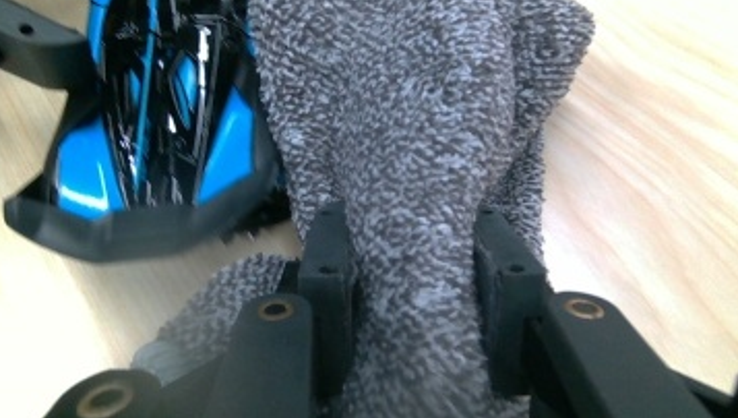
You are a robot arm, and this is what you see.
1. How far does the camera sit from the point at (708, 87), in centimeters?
13 centimeters
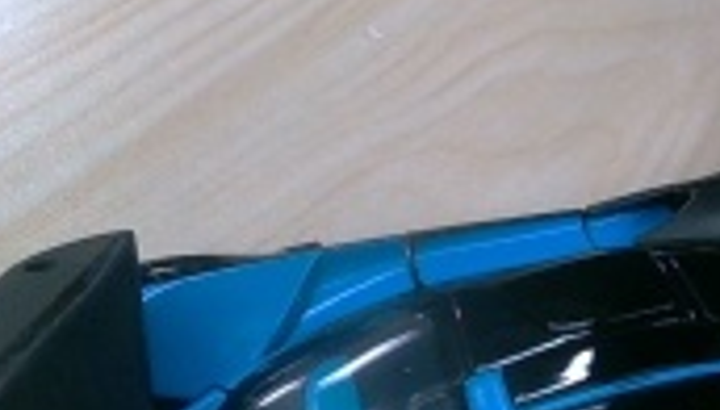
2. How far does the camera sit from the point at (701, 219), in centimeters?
12 centimeters
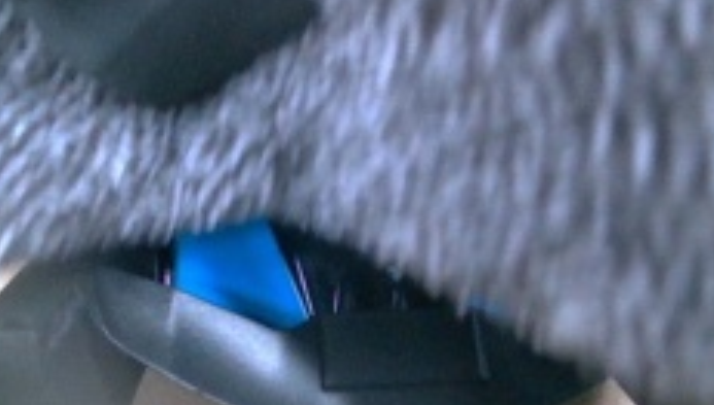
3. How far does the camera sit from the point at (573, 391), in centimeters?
7 centimeters
